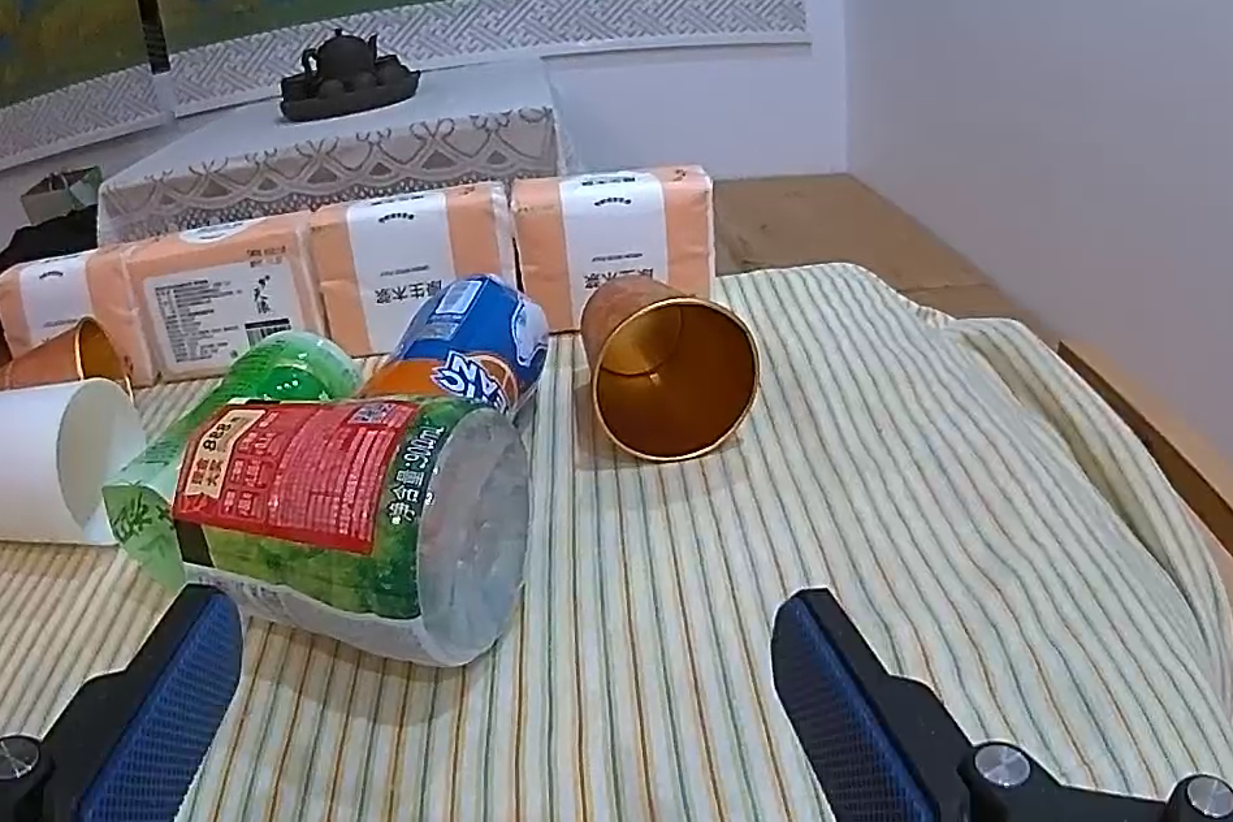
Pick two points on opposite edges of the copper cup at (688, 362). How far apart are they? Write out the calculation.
Physical size ≈ 7.8 cm
Edge pixels: (589, 377), (757, 353)
Apparent size = √((757 - 589)² + (377 - 353)²) = 170 px
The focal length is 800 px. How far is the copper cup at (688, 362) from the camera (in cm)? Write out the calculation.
Depth = focal length · physical size / apparent size = 800 · 7.8 / 170 = 36.7 cm
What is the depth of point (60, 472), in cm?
29.4
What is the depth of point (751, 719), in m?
0.220
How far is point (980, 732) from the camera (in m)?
0.190
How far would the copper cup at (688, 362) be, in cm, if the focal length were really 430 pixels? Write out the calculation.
Depth = focal length · physical size / apparent size = 430 · 7.8 / 170 = 19.7 cm
